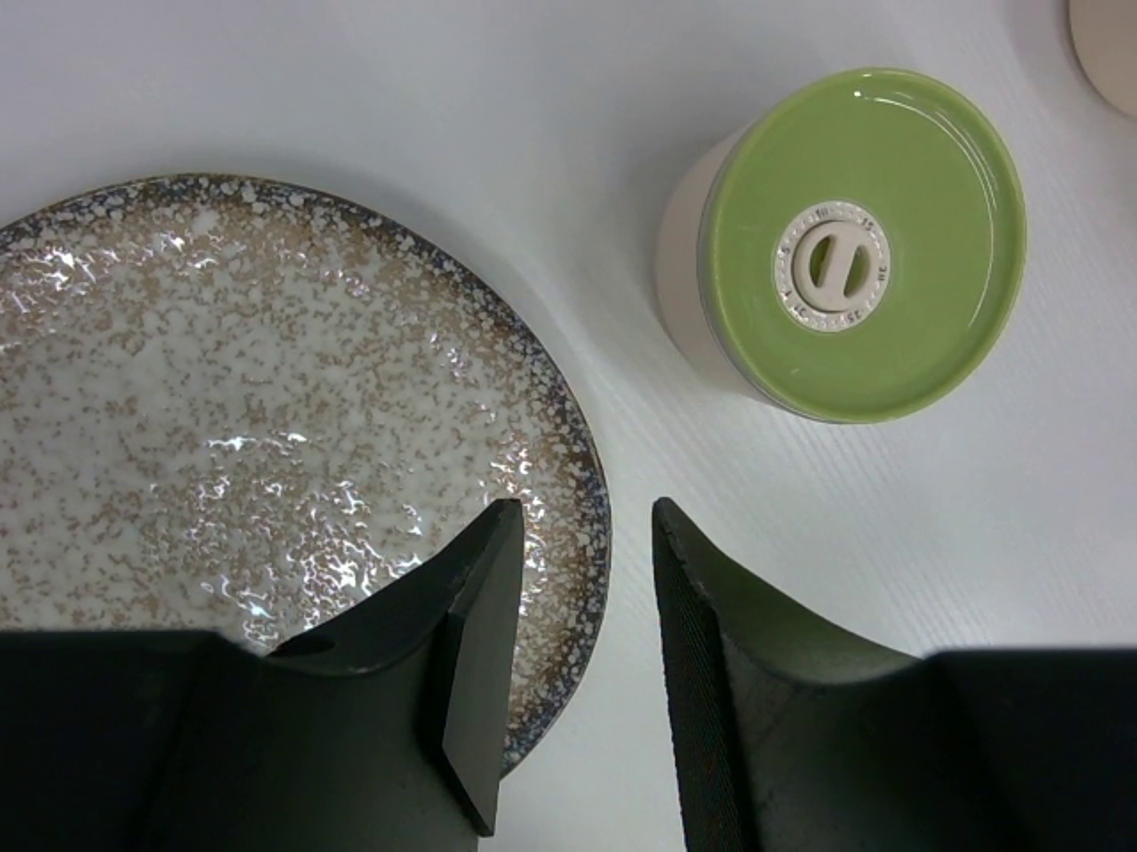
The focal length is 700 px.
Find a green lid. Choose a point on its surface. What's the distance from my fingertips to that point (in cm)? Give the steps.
Where the fingertips would meet: pixel (581, 516), depth ≈ 14.9 cm
Green lid: pixel (862, 240), depth ≈ 22.9 cm
Forward = object depth − fingertip depth = 22.9 − 14.9 = 8.0 cm
Right of the fingertips ≈ 9.4 cm
Down from the fingertips ≈ -8.1 cm
Distance = √(forward² + right² + down²) = √(8.0² + 9.4² + (-8.1)²) = 14.8 cm
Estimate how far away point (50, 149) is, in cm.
24.0
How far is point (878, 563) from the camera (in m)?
0.330
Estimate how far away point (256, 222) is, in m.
0.245
